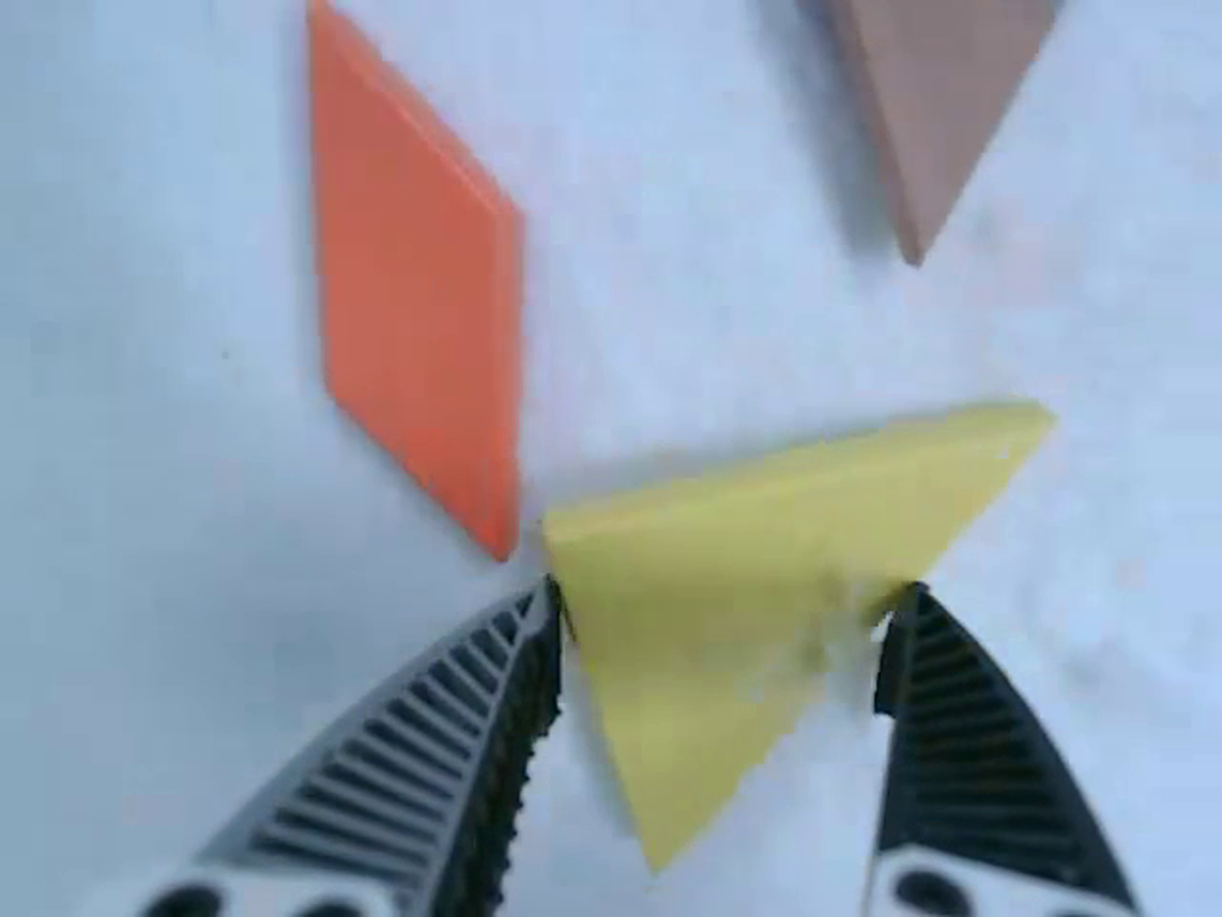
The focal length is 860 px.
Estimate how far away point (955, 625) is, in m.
0.108
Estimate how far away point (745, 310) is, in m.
0.120
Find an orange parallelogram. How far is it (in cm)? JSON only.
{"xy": [422, 365], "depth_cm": 11.7}
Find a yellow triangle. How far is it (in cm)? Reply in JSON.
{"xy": [764, 554], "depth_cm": 11.7}
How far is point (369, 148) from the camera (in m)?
0.107
